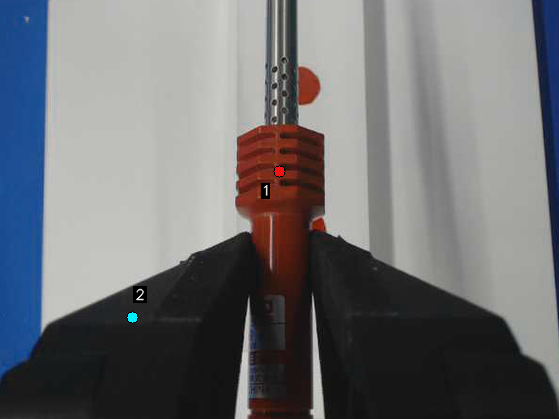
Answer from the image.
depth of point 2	3.4 inches
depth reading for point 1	6.1 inches
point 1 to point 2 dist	3.0 inches
